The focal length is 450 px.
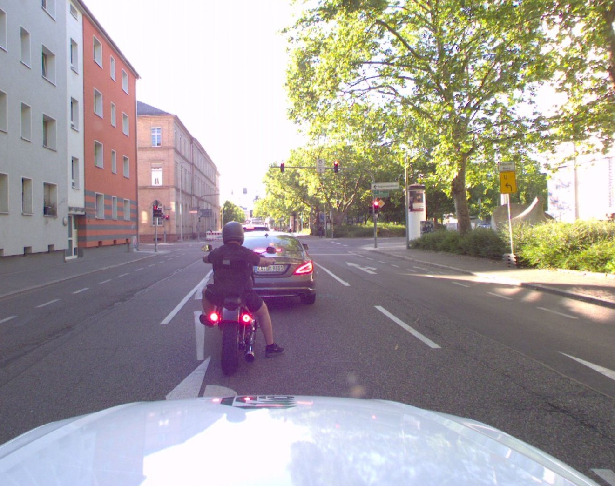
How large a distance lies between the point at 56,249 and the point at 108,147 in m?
8.69

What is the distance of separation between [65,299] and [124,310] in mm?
2400

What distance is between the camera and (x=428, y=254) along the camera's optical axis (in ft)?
73.0

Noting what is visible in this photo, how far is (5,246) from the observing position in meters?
14.0

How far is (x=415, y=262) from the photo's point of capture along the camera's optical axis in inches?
798

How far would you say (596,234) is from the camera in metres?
14.5

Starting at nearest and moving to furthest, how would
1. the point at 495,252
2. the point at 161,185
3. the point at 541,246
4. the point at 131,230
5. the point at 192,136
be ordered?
1. the point at 541,246
2. the point at 495,252
3. the point at 131,230
4. the point at 161,185
5. the point at 192,136

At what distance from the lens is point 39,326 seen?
7.08 meters

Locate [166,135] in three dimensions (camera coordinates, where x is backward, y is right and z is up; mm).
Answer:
(-46669, -15341, 11420)

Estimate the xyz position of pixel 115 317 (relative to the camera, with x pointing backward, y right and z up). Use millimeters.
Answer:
(-7528, -3373, -1276)

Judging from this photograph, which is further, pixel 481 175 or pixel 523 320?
pixel 481 175

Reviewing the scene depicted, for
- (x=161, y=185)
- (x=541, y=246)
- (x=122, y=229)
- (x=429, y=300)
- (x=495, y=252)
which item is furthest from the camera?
(x=161, y=185)

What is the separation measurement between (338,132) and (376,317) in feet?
58.1

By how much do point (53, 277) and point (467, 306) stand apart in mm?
12302

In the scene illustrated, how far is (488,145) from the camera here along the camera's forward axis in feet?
70.8

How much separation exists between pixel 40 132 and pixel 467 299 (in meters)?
16.2

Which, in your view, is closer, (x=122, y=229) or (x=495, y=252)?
(x=495, y=252)

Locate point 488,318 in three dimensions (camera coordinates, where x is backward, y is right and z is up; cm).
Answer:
(-795, 290, -120)

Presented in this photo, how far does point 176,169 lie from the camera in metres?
49.3

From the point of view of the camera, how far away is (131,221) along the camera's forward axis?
1130 inches

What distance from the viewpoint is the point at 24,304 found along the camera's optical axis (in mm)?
9155

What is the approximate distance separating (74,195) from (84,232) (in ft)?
7.04

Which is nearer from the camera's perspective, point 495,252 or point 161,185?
point 495,252
